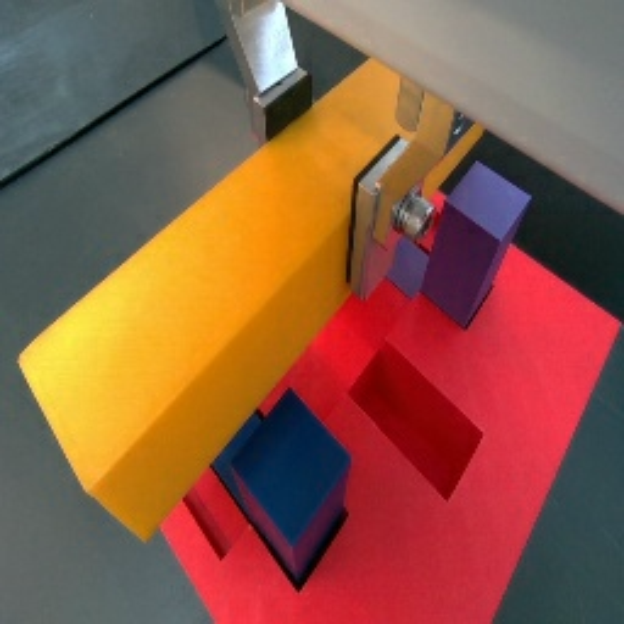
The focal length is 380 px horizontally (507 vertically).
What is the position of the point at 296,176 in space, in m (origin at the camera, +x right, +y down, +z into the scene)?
(-0.003, -0.033, 0.122)

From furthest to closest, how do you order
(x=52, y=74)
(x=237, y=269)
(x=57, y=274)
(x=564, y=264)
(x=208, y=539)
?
(x=52, y=74) → (x=57, y=274) → (x=564, y=264) → (x=208, y=539) → (x=237, y=269)

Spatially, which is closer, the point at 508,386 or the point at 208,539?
the point at 208,539

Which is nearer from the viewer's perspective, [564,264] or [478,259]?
[478,259]

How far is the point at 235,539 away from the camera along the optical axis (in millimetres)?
180

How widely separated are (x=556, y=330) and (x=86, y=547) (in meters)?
0.288

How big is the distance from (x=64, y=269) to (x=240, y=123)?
0.196 metres

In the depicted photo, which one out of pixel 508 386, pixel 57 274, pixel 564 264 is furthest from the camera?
pixel 57 274

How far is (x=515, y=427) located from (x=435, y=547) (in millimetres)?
64

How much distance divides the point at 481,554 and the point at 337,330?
112mm

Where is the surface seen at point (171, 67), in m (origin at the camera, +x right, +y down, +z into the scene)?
(-0.152, -0.210, 0.432)

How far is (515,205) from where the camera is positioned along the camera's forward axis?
180mm

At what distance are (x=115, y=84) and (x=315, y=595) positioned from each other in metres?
0.421

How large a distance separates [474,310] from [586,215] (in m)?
0.127

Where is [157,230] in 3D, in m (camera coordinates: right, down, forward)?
(-0.129, -0.053, 0.330)

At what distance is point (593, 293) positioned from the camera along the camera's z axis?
0.931 feet

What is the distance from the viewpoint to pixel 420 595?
0.159 m

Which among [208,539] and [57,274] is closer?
[208,539]

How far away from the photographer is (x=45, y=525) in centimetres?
22.6

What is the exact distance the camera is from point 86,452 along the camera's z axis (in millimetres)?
83

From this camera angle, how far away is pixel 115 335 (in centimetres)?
9.6

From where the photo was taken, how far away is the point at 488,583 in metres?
0.160

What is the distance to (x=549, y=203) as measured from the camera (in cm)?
28.1
